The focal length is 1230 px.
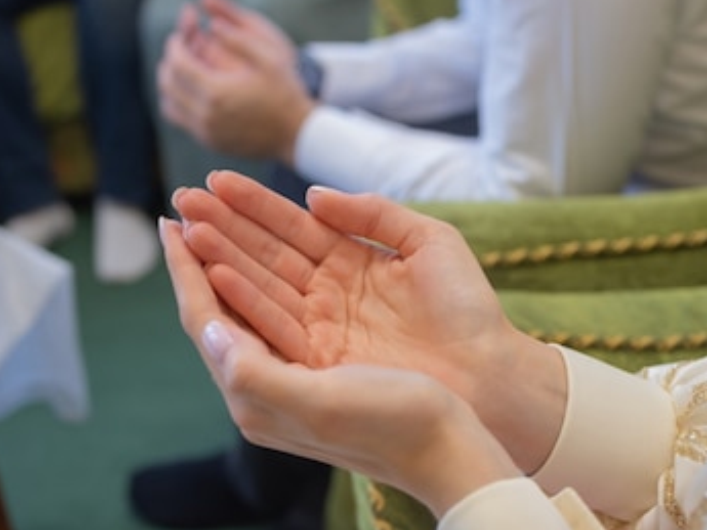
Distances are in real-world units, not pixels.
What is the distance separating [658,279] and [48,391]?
76 centimetres

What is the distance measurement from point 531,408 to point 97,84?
1756 mm

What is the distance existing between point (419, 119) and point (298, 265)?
82 centimetres

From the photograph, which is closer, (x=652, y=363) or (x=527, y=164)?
(x=652, y=363)

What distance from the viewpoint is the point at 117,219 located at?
2.35m

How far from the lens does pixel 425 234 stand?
77 centimetres

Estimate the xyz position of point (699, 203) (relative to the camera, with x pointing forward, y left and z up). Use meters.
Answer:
(1.06, -0.30, 0.05)

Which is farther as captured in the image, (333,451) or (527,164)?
(527,164)

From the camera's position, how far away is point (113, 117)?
2.34 m

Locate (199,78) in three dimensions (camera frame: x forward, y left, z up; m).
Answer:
(1.38, 0.17, 0.21)

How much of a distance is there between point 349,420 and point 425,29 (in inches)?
43.7

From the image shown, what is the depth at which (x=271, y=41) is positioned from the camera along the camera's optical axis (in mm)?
1434

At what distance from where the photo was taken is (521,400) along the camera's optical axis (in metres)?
0.75

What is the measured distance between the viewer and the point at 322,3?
7.19 feet

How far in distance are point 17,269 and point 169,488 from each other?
0.45 m

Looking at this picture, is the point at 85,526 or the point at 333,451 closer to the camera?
the point at 333,451

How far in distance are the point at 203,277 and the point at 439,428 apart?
198 mm

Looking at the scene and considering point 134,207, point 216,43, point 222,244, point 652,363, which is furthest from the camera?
point 134,207

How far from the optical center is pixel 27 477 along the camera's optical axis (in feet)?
5.72

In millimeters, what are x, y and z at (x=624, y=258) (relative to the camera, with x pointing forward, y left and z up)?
(1055, -233, 5)

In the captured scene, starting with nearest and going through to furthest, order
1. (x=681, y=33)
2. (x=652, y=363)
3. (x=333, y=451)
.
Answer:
1. (x=333, y=451)
2. (x=652, y=363)
3. (x=681, y=33)

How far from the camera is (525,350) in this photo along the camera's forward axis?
2.52 feet

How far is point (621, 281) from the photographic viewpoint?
41.7 inches
